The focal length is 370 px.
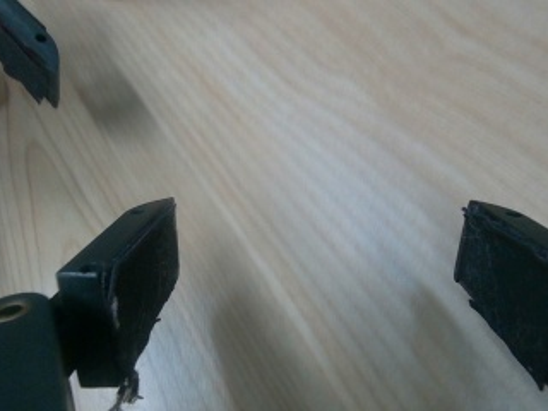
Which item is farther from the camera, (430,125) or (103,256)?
(430,125)

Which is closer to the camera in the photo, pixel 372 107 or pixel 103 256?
pixel 103 256

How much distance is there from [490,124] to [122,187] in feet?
0.480

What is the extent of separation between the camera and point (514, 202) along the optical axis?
126mm

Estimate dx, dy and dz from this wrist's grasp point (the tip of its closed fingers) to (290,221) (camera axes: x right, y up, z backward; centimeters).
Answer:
(-0.5, 0.3, -1.8)

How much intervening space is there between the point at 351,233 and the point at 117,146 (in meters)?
0.103

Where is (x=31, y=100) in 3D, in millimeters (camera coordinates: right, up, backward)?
(-115, 50, -177)

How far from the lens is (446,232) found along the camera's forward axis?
123mm

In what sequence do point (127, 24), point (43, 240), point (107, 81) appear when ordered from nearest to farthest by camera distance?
point (43, 240)
point (107, 81)
point (127, 24)

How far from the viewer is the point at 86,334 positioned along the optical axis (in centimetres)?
6.4

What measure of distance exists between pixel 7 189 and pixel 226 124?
91 millimetres

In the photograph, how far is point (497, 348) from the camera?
10.3 centimetres

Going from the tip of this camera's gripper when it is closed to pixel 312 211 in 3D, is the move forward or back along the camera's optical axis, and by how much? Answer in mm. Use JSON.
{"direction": "forward", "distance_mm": 20}

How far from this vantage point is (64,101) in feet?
0.567

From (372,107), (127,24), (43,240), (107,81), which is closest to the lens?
(43,240)

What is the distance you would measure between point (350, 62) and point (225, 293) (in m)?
0.119

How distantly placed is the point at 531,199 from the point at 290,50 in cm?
12.1

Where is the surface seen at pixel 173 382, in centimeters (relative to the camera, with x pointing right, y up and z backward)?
(-2.9, -5.1, -10.7)

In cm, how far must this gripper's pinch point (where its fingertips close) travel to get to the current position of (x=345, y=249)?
1.8

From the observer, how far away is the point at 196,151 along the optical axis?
0.496 ft

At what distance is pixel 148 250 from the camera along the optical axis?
0.078m

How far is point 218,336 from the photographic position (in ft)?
0.369

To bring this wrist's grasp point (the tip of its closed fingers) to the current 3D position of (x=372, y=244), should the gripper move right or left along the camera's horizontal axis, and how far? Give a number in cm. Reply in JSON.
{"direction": "right", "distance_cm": 2.2}

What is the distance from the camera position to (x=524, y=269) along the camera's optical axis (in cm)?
7.1

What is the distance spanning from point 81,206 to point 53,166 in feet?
0.086

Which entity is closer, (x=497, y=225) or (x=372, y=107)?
(x=497, y=225)

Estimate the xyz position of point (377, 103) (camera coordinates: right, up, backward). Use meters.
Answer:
(0.044, 0.043, -0.156)
